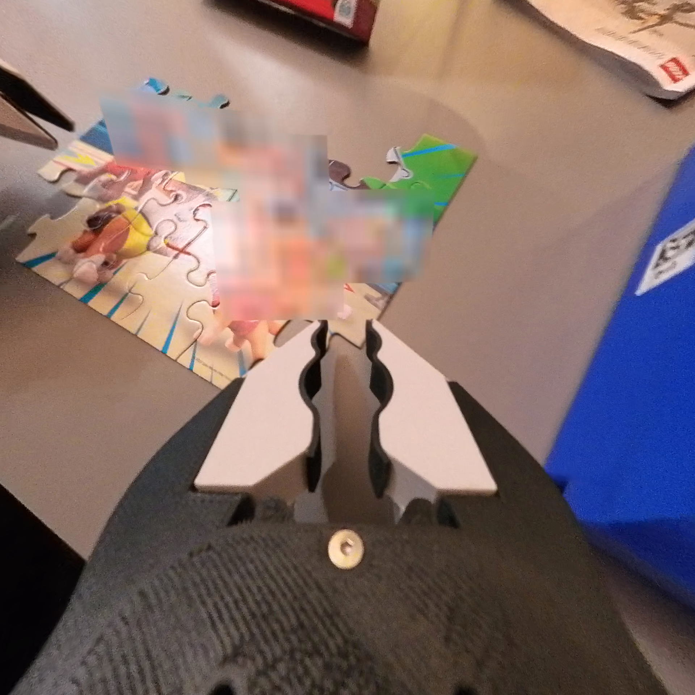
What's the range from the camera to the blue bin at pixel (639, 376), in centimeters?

11.8 centimeters.

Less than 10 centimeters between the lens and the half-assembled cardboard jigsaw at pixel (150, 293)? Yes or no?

No.

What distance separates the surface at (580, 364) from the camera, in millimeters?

165 millimeters.

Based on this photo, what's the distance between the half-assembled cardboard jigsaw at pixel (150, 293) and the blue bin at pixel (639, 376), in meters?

0.251 meters.

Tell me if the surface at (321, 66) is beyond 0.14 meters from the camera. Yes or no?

Yes.

